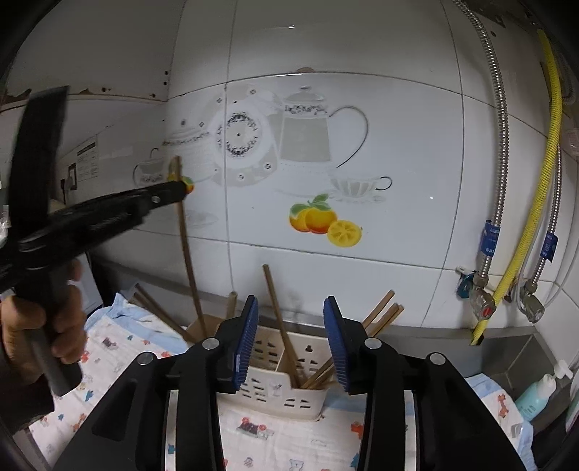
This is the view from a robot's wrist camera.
The camera sees the point at [214, 126] at a depth of 11.1 inches.
The point at [133, 160] is at a depth of 13.5 inches.
A string stretched from the point at [214, 126] to the point at [451, 245] would measure 15.0 inches.
Comparing how far the point at [245, 246] and the point at [451, 245] are from the camera, the farther is the point at [245, 246].
In camera coordinates, the point at [451, 225] has a depth of 9.5 inches.
The point at [318, 201] lies at roughly 11.2 inches from the camera.
From the lens, the point at [383, 107] is about 8.5 inches away.
